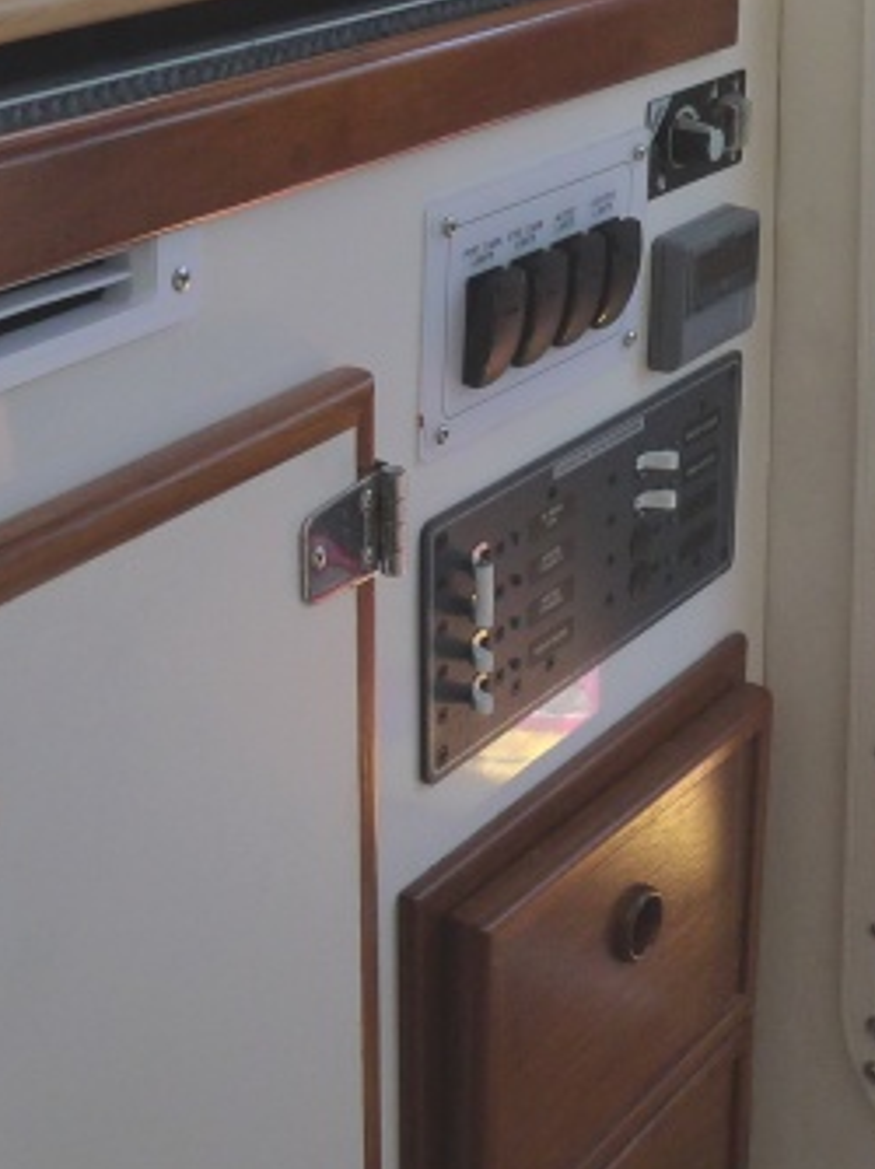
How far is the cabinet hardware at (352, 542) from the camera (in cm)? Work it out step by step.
Endpoints: (400, 468), (303, 602)
Real size ≈ 6.2 cm
Size in pixels = √((400 − 303)² + (602 − 468)²) = 165 px
Focal length ≈ 2260 px
Depth = focal length × real size ÷ size in pixels = 2260 × 6.2 ÷ 165 = 84.9 cm
